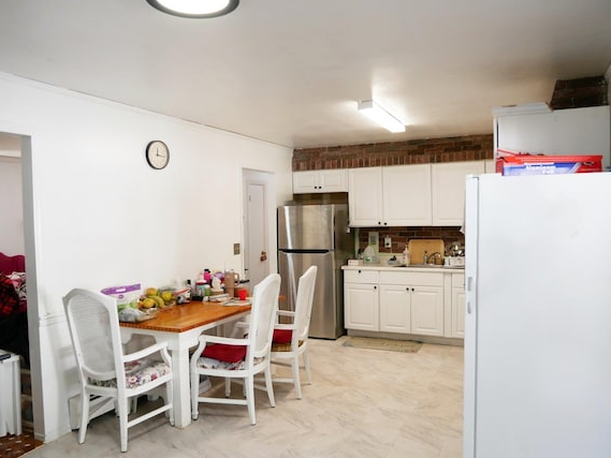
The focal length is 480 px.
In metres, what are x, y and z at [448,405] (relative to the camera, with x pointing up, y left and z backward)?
(-1.33, -1.07, -3.61)

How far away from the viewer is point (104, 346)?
2962 millimetres

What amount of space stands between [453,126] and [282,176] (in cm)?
214

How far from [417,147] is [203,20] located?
400cm

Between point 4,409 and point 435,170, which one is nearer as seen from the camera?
point 4,409

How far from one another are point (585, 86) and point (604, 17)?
111 cm

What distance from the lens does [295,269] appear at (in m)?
5.80

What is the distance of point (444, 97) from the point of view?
3685 millimetres

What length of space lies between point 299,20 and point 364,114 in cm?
190

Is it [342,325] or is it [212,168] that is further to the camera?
[342,325]

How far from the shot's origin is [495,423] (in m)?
2.34

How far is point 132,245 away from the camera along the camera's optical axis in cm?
373

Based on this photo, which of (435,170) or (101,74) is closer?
(101,74)

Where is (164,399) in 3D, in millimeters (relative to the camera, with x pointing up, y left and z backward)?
(-1298, 1070, -3606)

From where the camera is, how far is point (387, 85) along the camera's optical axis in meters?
3.31

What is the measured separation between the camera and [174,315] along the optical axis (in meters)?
3.50

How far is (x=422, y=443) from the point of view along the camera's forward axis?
3014 mm

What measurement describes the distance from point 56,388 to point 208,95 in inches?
89.3

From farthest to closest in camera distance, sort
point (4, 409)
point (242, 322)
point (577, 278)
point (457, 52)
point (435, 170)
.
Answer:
point (435, 170) → point (242, 322) → point (4, 409) → point (457, 52) → point (577, 278)

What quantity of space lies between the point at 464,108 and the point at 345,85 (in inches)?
53.9

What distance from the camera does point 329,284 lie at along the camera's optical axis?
224 inches

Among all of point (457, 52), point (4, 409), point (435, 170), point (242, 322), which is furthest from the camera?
point (435, 170)

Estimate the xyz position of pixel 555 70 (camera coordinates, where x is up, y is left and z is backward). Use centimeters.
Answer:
(100, -157, -306)
